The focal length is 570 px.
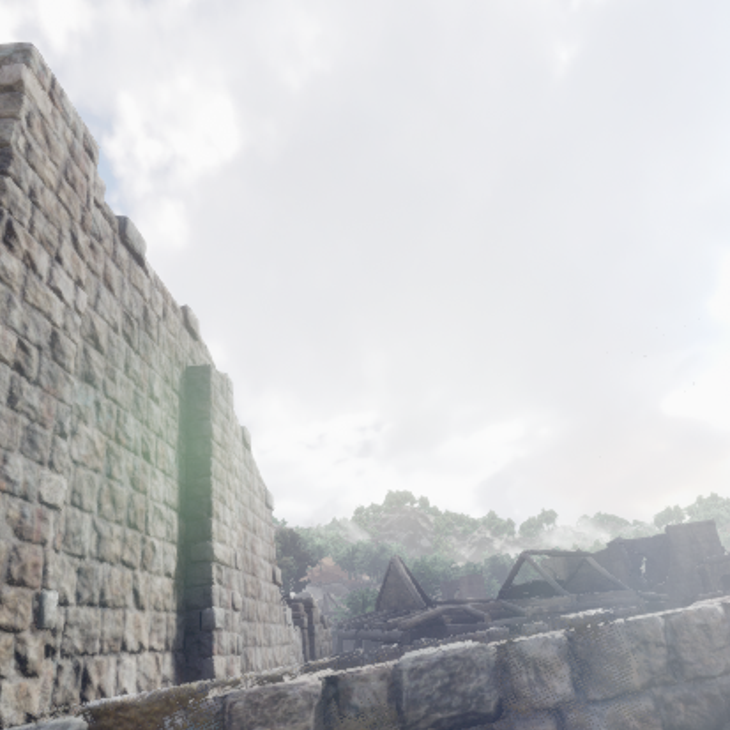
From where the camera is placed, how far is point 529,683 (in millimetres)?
3441

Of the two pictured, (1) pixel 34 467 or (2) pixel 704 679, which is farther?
(1) pixel 34 467

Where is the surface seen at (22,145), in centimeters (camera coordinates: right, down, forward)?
(-302, -192, 562)

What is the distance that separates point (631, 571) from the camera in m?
40.7

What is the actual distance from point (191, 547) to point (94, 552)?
2.54 m

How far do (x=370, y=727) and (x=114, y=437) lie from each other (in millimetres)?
4948

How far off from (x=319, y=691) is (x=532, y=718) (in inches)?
54.1

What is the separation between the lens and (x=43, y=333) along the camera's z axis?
5442mm

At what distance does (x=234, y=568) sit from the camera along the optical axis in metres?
9.55

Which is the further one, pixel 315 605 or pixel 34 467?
pixel 315 605

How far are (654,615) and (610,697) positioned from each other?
0.62 m

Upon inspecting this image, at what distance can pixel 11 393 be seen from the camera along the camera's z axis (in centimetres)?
487

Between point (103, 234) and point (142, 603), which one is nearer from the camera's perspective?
point (142, 603)

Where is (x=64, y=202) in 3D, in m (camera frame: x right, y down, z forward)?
(-2.96, -1.58, 6.20)

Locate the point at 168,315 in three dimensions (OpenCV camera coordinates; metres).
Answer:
(-3.09, -0.73, 9.63)

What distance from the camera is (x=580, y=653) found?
11.4ft

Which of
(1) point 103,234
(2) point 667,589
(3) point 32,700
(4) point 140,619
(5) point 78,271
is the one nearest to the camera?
(3) point 32,700

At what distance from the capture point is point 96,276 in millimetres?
7349

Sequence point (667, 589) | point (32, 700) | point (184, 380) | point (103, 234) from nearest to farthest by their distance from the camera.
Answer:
point (32, 700) → point (103, 234) → point (184, 380) → point (667, 589)

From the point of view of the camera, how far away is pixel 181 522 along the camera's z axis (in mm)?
8685

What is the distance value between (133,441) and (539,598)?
105ft

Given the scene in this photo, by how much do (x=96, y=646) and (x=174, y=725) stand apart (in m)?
3.02

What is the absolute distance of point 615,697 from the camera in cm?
335
